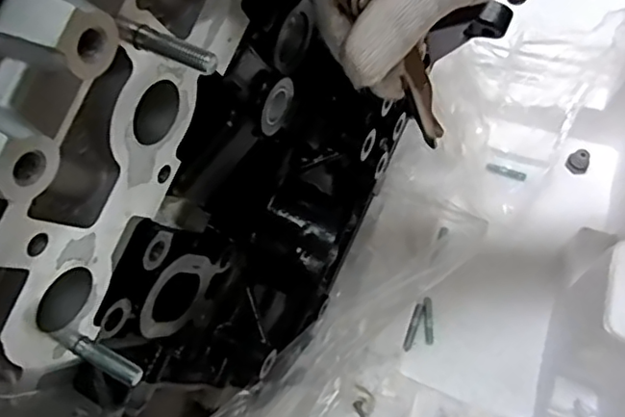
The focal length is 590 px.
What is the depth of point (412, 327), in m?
0.564
